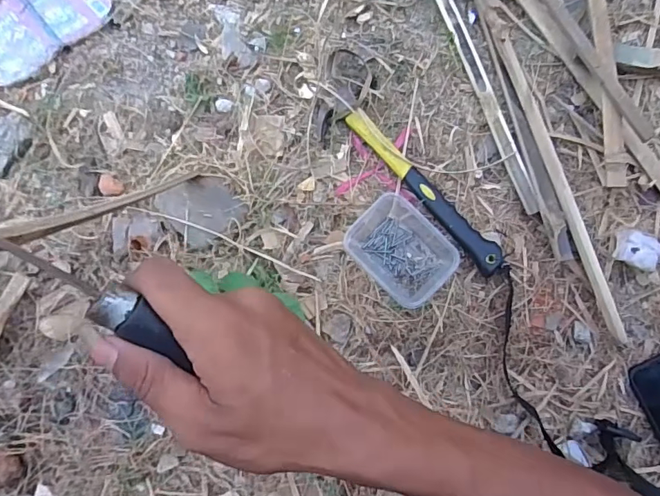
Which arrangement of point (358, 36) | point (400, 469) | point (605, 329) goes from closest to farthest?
point (400, 469), point (605, 329), point (358, 36)

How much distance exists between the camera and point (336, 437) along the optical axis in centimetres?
22.6

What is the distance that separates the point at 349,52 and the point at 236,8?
0.151 m

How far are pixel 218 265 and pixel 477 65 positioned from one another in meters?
0.367

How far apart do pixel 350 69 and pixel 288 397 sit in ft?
1.412

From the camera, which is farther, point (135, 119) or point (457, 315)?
point (135, 119)

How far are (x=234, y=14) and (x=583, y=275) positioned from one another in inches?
19.92

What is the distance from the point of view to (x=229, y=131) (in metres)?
0.565

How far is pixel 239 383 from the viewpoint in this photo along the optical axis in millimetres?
215

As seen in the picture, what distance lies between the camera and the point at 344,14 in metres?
0.573

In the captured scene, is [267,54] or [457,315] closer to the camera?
[457,315]

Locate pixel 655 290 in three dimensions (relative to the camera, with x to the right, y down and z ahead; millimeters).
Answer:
(366, 48, 496)

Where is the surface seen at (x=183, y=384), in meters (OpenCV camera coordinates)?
(-0.063, 0.061, 0.224)

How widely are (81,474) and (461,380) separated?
1.374 feet

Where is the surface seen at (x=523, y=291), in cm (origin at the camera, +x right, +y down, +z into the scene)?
(21.5, 4.9, 51.0)

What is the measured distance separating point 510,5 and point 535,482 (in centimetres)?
53.0

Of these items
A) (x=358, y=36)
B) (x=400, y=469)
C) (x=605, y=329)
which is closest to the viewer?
(x=400, y=469)

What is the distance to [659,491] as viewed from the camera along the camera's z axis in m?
0.465

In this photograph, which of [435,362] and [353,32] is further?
[353,32]

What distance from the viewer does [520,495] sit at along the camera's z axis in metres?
0.240

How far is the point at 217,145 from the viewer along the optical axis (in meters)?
0.562

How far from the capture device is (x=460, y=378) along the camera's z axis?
0.513 metres

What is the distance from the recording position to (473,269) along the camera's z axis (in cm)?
51.5
